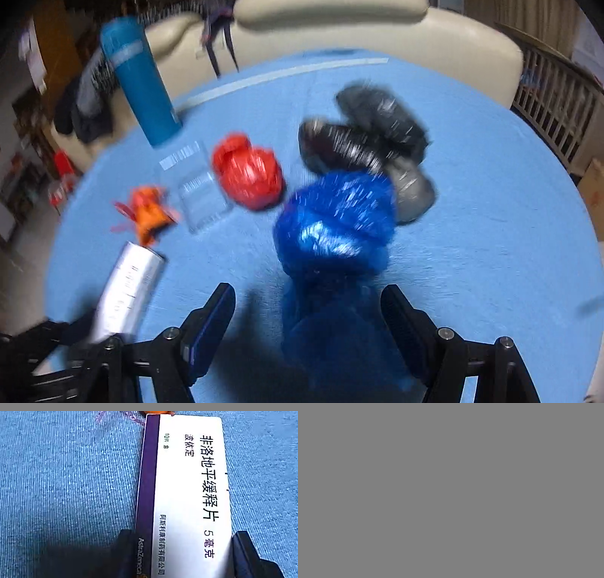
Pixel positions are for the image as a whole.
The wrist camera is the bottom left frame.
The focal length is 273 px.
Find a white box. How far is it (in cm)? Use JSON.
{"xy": [186, 492], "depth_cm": 13.0}
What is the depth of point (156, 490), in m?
0.130
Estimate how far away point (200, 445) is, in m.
0.149
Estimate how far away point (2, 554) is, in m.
0.111
